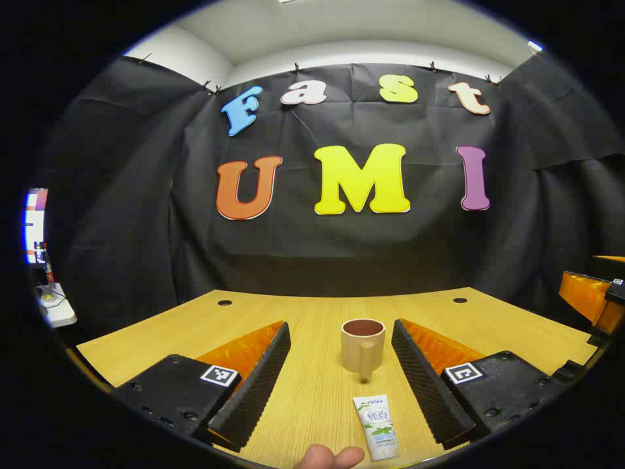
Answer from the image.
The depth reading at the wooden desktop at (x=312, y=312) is 0.55 meters.
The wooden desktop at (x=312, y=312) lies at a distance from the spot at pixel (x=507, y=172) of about 1.01 meters.
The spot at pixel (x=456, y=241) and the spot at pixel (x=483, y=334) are 0.44 meters apart.
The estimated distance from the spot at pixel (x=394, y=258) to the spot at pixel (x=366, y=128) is 0.57 meters.
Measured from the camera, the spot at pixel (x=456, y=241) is 0.63 meters away.
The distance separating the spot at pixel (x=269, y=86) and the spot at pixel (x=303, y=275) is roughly 1.01 meters.
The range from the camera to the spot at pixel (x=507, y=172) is 0.57 meters.
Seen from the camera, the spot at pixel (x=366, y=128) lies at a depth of 0.69 meters.
